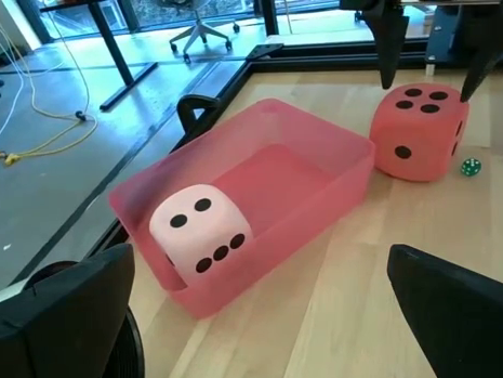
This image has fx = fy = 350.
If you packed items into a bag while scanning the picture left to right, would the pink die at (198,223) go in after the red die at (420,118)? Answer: No.
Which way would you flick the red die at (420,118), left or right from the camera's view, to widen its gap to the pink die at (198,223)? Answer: Right.
